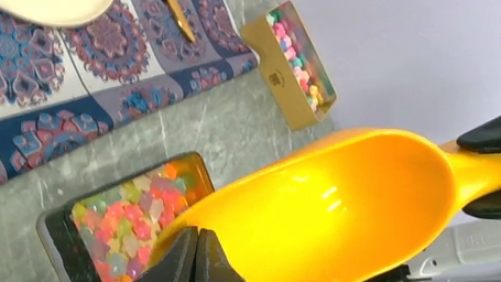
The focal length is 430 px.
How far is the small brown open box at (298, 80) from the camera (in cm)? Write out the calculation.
True span ≈ 19.7 cm
Endpoints: (264, 14), (319, 119)
Span in the image = √((319 - 264)² + (119 - 14)²) = 119 px
Distance = focal length · true span / span in the image = 430 · 19.7 / 119 = 71.2 cm
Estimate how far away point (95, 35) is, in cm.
45.2
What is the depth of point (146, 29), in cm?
51.2
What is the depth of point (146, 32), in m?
0.511
